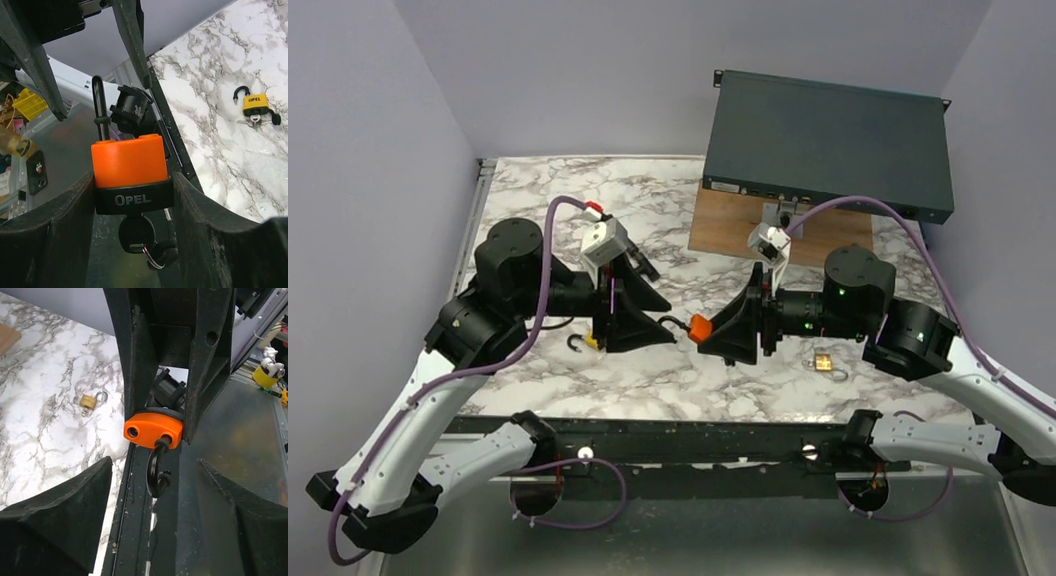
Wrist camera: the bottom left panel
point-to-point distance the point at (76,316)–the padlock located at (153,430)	759 millimeters.
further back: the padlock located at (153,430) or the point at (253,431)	The point at (253,431).
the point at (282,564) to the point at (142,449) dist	566 millimeters.
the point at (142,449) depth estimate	593 millimeters.
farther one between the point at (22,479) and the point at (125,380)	The point at (22,479).
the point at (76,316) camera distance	789 millimeters.
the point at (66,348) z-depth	691 millimeters.
